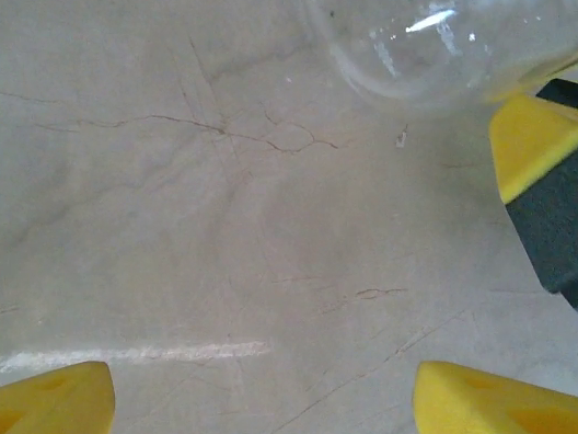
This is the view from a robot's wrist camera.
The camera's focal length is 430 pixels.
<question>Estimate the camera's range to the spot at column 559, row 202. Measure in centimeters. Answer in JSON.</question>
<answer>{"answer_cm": 14.3}</answer>
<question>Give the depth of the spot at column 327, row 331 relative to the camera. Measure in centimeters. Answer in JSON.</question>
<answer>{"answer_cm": 18.7}</answer>
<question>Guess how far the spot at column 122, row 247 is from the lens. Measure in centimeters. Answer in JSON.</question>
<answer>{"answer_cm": 13.5}</answer>
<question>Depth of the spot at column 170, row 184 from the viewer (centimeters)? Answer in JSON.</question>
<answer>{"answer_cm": 14.2}</answer>
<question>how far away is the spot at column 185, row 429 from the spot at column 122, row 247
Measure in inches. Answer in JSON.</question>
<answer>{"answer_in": 2.9}</answer>
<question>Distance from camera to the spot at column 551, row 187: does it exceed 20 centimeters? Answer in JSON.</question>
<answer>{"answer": false}</answer>
